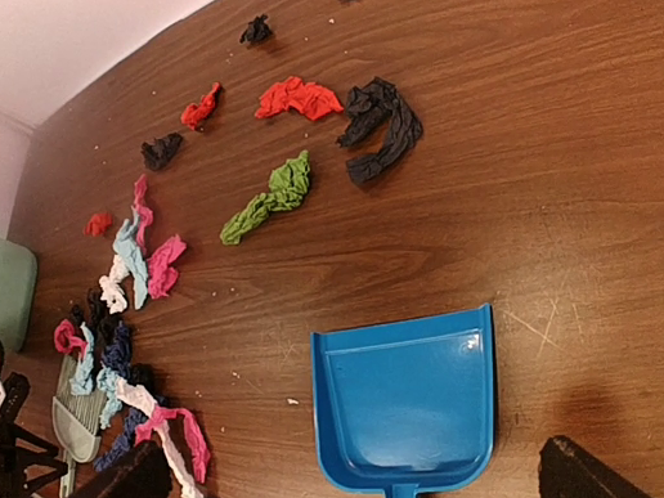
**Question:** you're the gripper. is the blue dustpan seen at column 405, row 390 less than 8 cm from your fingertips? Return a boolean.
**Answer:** False

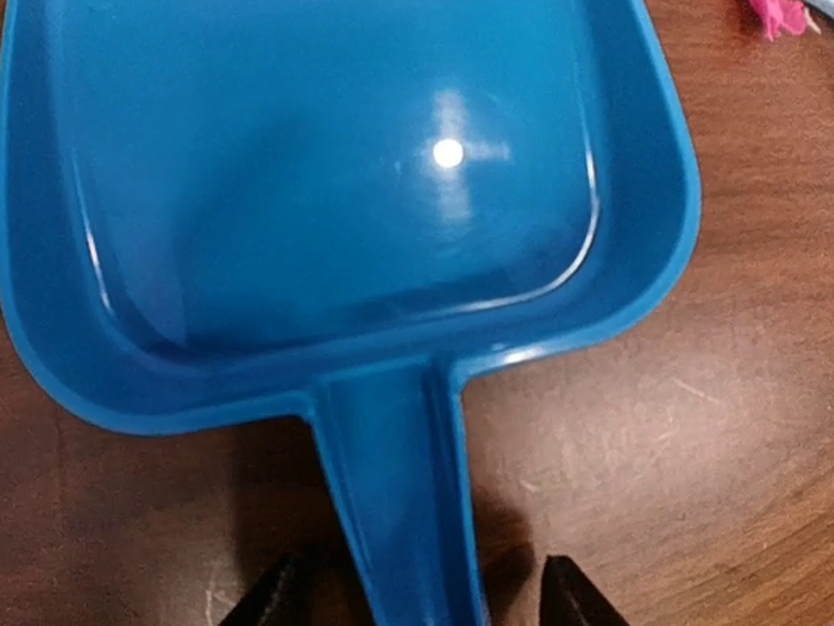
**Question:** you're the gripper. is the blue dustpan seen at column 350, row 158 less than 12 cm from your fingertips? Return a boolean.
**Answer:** True

